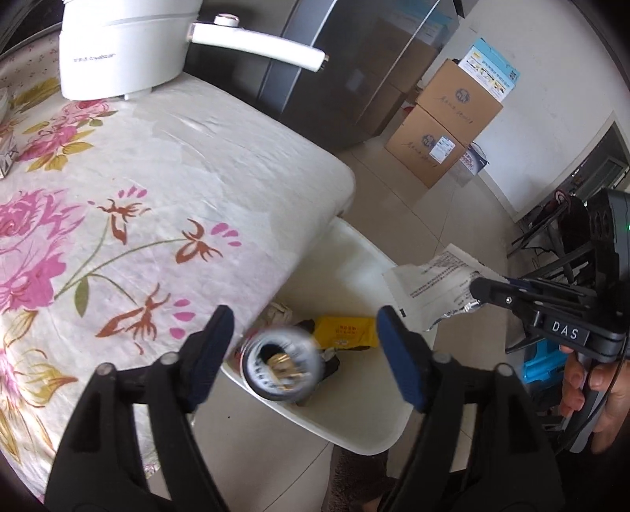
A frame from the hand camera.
From where the picture was taken, the surface at (353,331) is about 36.5 cm away.
The 3D distance between the surface at (386,133) and the yellow packet seen at (347,331) comes to 123.0 cm.
The Euclidean distance from the surface at (471,93) to the desk seen at (177,177) measures 117.6 cm.
The camera is separated from the desk seen at (177,177) by 18.2 cm.
